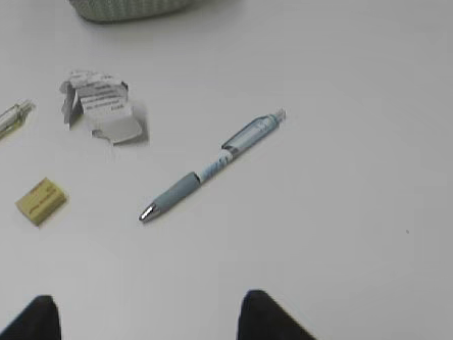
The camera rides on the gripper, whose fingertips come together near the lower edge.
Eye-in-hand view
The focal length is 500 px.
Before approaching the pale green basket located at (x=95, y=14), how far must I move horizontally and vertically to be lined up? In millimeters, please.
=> Move 41 mm to the left and 59 mm up.
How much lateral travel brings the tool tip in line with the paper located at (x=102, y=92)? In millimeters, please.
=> I'd say 31 mm to the left.
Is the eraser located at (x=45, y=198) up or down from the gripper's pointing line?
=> For pointing at the eraser located at (x=45, y=198), the required vertical shift in the gripper's own frame is down.
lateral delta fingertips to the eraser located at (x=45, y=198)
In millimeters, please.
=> Around 74 mm to the left.
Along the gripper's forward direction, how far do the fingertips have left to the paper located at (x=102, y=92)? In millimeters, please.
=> That'd be 295 mm.
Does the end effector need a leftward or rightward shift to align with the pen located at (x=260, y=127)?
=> The answer is right.
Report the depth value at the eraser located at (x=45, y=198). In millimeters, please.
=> 374 mm or so.
